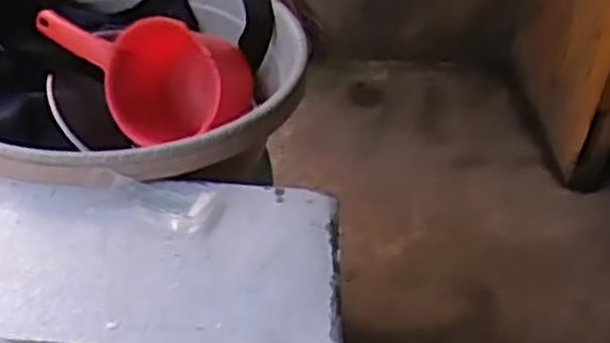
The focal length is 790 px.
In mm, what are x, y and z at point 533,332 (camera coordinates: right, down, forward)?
(487, 346, 1738)

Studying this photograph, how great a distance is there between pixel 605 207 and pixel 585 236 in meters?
0.211

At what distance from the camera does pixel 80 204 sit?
0.679 meters

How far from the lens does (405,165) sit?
2.192m

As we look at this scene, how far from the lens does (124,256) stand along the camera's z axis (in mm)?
645

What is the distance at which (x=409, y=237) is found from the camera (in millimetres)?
1878

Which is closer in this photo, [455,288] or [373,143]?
[455,288]

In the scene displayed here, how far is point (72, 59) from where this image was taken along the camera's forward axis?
33.40 inches

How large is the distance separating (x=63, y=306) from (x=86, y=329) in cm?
3.0

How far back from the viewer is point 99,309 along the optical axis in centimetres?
59.5

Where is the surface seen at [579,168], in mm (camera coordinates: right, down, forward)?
(875, -4, 2658)

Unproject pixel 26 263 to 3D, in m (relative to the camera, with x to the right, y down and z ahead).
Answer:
(-0.227, 0.074, 0.622)

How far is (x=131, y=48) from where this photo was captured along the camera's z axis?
2.745 feet

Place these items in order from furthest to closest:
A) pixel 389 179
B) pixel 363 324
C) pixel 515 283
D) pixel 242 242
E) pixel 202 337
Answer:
pixel 389 179, pixel 515 283, pixel 363 324, pixel 242 242, pixel 202 337

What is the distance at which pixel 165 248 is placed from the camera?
25.98 inches

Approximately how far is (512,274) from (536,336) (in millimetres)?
155

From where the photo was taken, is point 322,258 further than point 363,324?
No

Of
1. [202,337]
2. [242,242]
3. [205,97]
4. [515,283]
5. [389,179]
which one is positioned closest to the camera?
[202,337]

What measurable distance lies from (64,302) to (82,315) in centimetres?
2.0

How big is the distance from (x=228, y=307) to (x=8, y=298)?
173mm

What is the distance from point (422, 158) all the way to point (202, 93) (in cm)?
141.5

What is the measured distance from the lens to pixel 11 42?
2.699 ft

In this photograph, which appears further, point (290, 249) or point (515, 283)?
point (515, 283)
